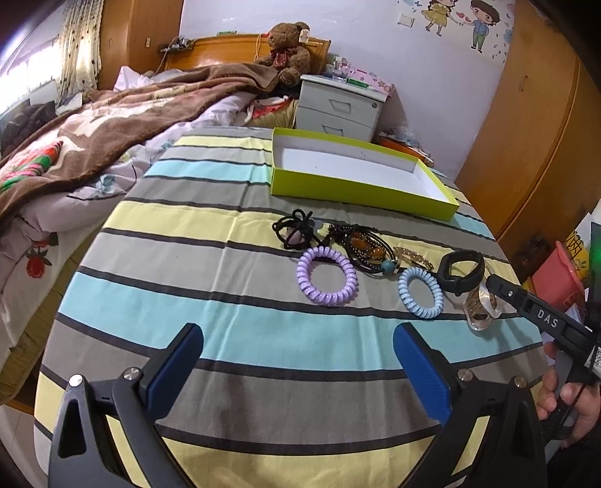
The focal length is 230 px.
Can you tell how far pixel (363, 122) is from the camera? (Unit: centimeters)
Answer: ~89.8 cm.
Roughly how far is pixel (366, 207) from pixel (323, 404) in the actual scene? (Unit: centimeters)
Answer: ~22.9 cm.
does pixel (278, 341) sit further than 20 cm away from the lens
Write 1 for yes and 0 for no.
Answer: 0
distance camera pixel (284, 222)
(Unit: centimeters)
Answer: ~20.1 cm.
